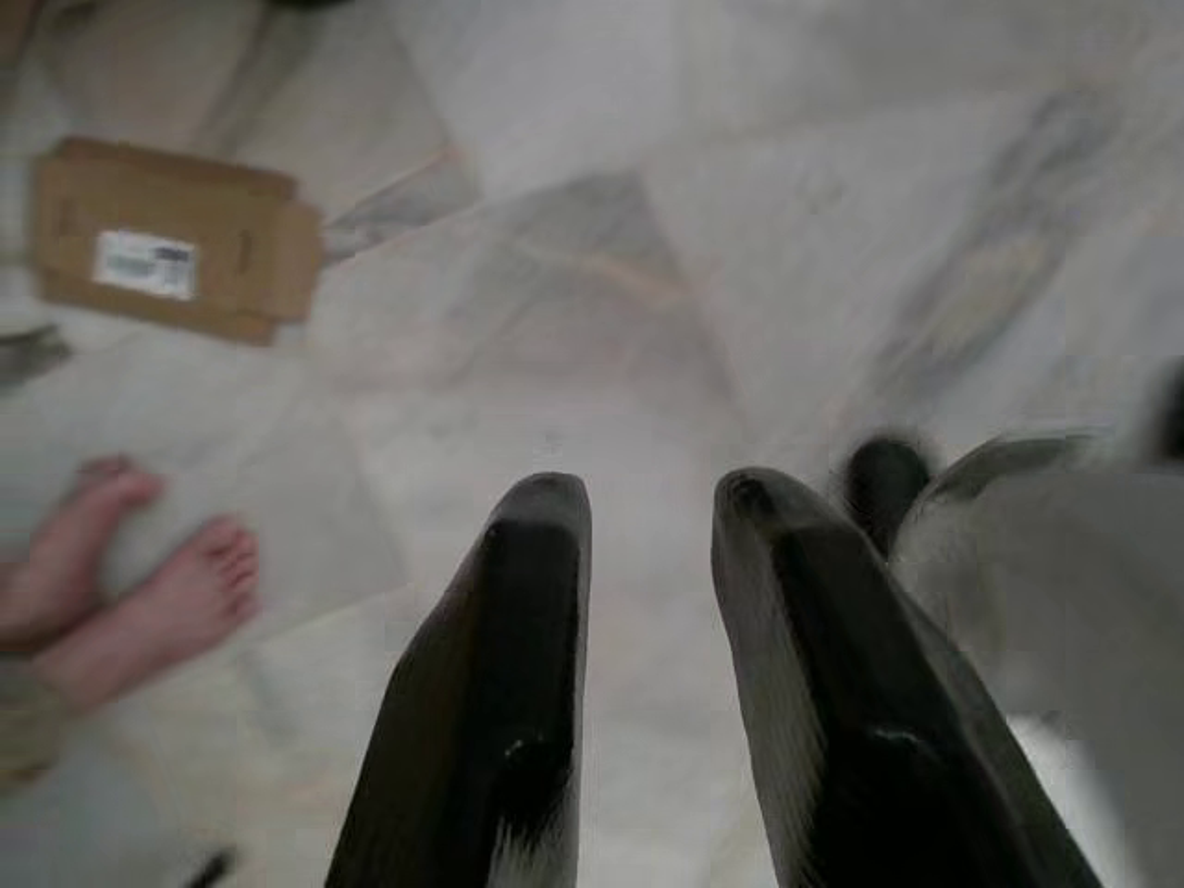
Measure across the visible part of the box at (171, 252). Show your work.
Real size ≈ 16.3 cm
Edge pixels: (159, 320), (190, 158)
Apparent size = sqrt((190 - 159)^2 + (320 - 158)^2) = 165 px
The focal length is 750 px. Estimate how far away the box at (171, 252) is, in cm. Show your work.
Depth = focal length * real size / apparent size = 750 * 16.3 / 165 = 74.1 cm
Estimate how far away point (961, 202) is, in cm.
56.7
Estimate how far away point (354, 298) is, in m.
0.663
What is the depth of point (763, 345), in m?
0.601
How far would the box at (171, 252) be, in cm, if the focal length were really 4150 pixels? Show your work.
Depth = focal length * real size / apparent size = 4150 * 16.3 / 165 = 410.0 cm
